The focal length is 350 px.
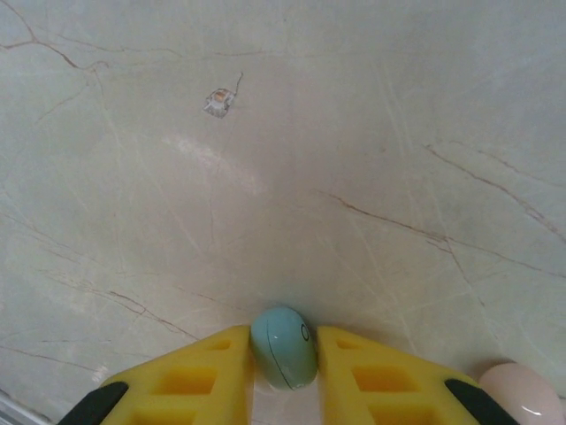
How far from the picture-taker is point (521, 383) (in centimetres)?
7.5

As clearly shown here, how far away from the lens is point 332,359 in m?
0.07

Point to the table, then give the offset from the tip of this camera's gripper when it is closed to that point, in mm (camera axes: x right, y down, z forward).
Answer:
(354,133), offset (14, -51, -22)

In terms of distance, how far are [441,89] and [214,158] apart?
0.05 m

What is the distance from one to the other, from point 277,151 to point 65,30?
0.184 feet

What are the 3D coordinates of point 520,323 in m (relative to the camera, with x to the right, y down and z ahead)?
(0.054, 0.025, 0.077)

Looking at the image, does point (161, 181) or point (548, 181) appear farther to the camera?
point (161, 181)

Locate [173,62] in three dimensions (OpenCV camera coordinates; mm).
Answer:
(-23, -33, 75)

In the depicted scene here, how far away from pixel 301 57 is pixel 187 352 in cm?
6.5

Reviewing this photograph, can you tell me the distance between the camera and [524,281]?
0.07 meters

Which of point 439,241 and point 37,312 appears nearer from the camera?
point 439,241

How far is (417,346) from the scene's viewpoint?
8.6cm

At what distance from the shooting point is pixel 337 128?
0.233 feet

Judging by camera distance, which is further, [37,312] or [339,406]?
[37,312]

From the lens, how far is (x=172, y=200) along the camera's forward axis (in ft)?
0.29

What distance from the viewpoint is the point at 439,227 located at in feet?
0.24

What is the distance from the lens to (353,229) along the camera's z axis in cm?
7.9

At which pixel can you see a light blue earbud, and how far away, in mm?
(283, 347), 83 mm

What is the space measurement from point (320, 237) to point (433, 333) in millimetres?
36
